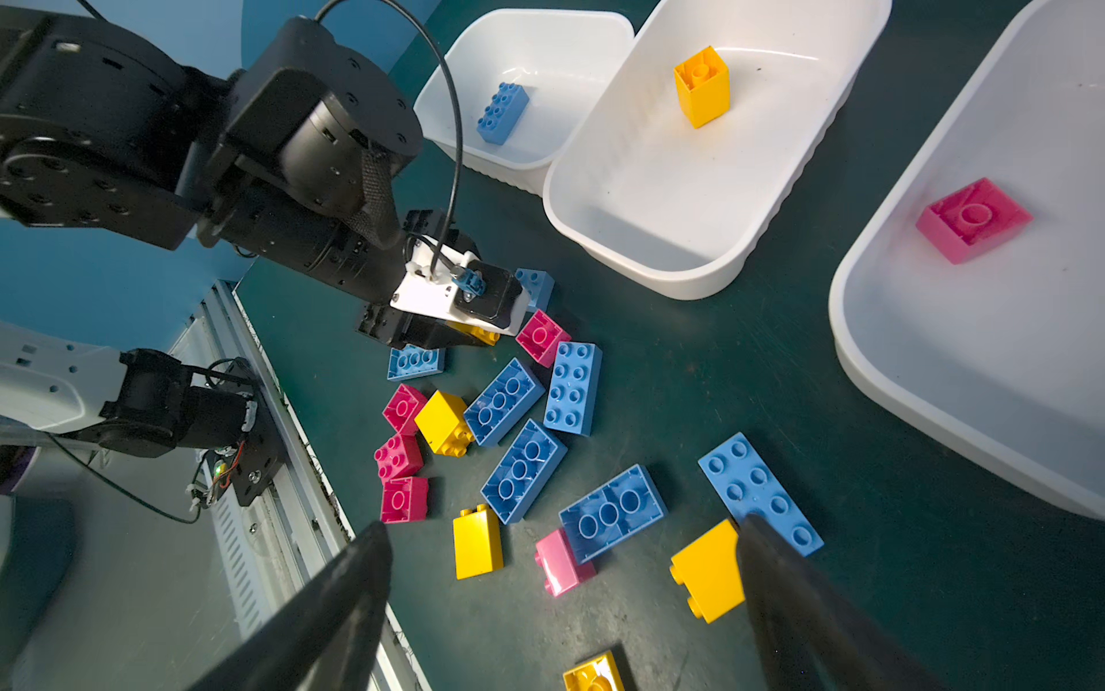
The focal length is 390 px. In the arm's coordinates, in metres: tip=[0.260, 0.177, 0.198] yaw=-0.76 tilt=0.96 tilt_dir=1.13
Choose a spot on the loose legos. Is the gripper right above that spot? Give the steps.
Loose legos: at (519, 470)
Where the gripper would land: (671, 518)
Error right in the image ≈ -0.105 m
Error up in the image ≈ 0.031 m
Image right, in the arm's axes = (cos(yaw), sin(yaw)) = (cos(-0.76), sin(-0.76)) = (0.725, -0.689)
Image up, in the arm's axes = (-sin(yaw), cos(yaw)) = (0.689, 0.725)
Move = error right * image right + error up * image up = -0.105 * (0.725, -0.689) + 0.031 * (0.689, 0.725) = (-0.055, 0.095) m
New position = tip + move = (0.260, 0.177) + (-0.055, 0.095) = (0.205, 0.272) m
Distance to move = sqrt((-0.055)^2 + 0.095^2) = 0.110 m
Lined up (within 0.02 m)? 0.110 >= 0.02, so no
